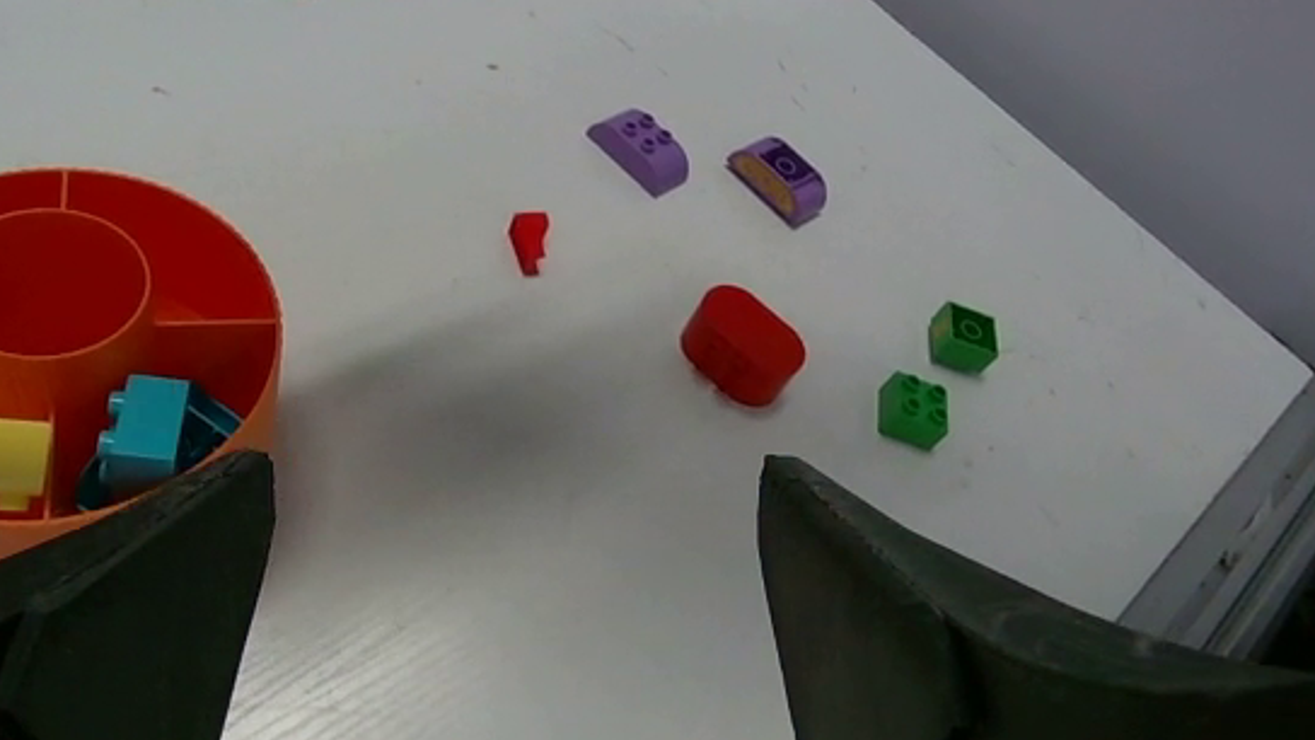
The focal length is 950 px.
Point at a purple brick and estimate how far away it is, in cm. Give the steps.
Location: (636, 139)
Endpoints: (611, 118), (680, 182)
Apparent size = sqrt((680 - 611)^2 + (182 - 118)^2) = 94 px
Real size ≈ 5.8 cm
Distance from the camera = focal length * real size / apparent size = 950 * 5.8 / 94 = 58.6 cm
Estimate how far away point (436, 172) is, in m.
0.55
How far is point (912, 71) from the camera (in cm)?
76.1
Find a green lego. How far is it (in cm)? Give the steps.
Location: (914, 409)
Endpoints: (878, 411), (946, 411)
Apparent size = 946 - 878 = 68 px
Real size ≈ 3.6 cm
Distance from the camera = focal length * real size / apparent size = 950 * 3.6 / 68 = 50.3 cm
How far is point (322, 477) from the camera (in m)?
0.42
